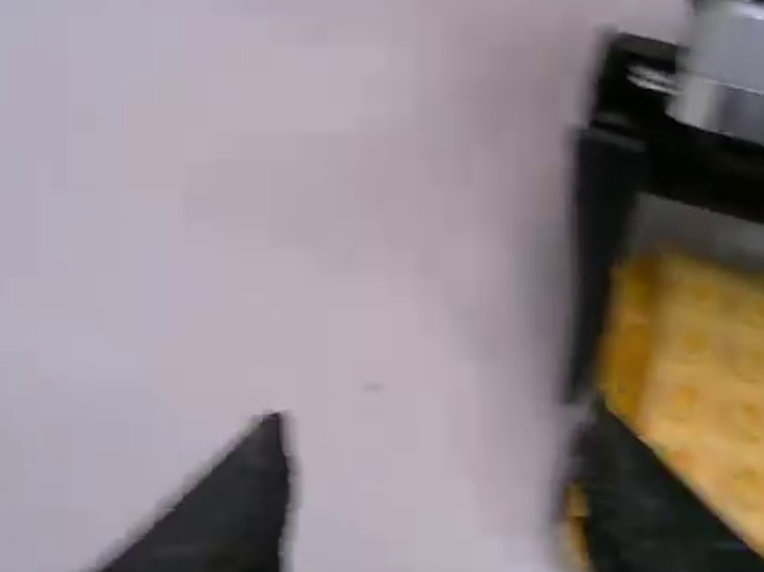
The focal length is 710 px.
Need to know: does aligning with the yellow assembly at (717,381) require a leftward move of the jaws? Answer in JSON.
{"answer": false}
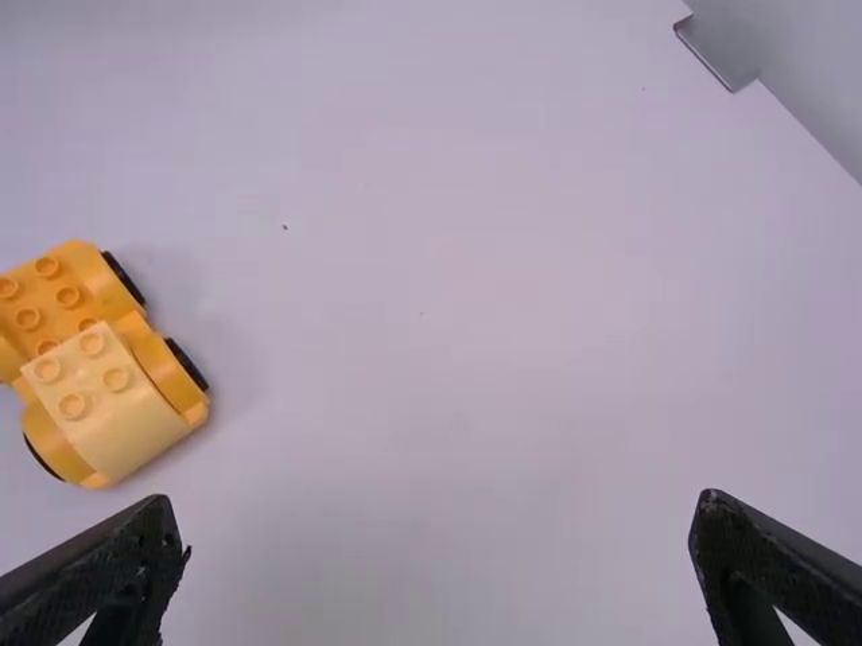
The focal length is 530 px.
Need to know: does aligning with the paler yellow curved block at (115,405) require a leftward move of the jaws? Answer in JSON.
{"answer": true}
